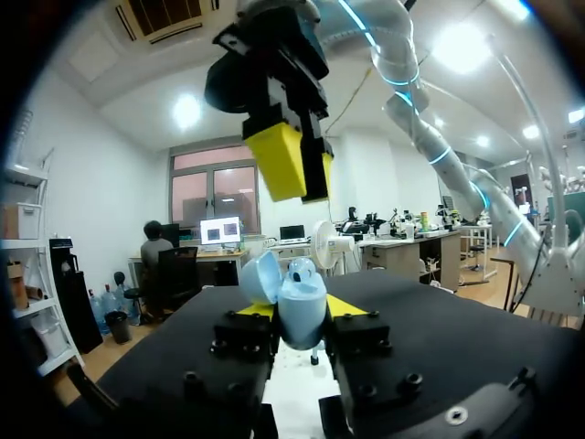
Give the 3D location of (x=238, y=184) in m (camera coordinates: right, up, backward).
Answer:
(-0.995, 0.621, -2.886)

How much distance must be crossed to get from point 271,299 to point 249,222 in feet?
9.40

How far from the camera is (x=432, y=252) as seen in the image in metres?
1.59

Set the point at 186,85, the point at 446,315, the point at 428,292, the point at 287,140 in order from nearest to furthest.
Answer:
1. the point at 287,140
2. the point at 446,315
3. the point at 428,292
4. the point at 186,85

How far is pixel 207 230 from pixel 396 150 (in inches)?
132.39

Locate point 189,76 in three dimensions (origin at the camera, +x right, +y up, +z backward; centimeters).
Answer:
(-113.0, 149.3, -126.7)

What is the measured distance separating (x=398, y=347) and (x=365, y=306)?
0.17 m

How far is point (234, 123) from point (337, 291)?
2699 mm

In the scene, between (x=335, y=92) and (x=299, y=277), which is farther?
(x=335, y=92)

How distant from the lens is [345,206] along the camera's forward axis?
2.87 metres

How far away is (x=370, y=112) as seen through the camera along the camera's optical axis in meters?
2.30

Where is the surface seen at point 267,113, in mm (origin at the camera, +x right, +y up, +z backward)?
(-17, 55, -84)

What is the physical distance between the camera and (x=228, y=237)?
231.2cm

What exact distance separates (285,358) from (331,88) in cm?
241.7

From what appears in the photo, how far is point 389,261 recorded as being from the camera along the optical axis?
4.702 ft

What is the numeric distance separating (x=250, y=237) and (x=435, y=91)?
3290mm

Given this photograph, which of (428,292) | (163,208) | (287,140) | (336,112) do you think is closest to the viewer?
(287,140)

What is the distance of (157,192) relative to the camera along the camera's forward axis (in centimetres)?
261.7

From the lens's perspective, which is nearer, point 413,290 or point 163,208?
point 413,290

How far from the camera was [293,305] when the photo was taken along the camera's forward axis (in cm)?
8.5

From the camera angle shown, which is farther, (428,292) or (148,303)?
(148,303)

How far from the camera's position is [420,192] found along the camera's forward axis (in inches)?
119.14

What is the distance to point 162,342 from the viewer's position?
23.3 cm
